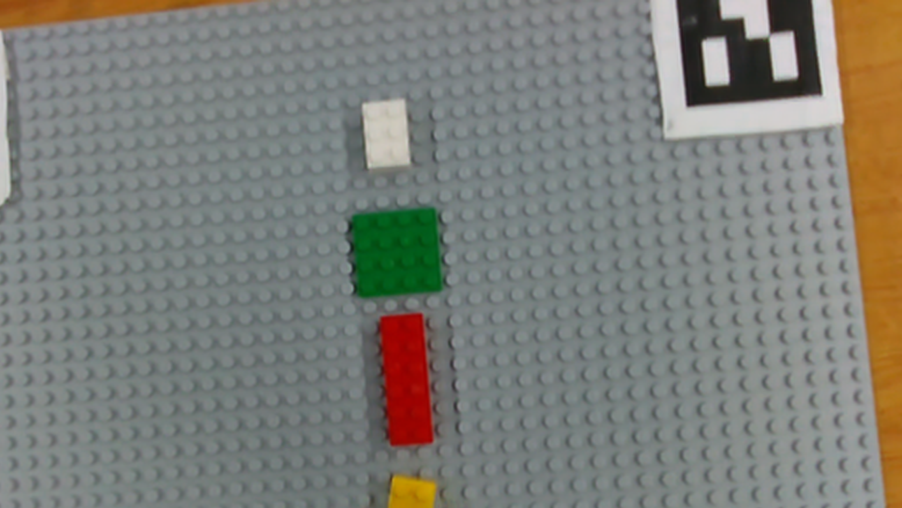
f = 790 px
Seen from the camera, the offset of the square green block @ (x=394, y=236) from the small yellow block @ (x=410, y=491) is 0.6 centimeters left, 9.4 centimeters up and 0.7 centimeters forward.
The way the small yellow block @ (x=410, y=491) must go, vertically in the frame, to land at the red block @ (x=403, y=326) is up.
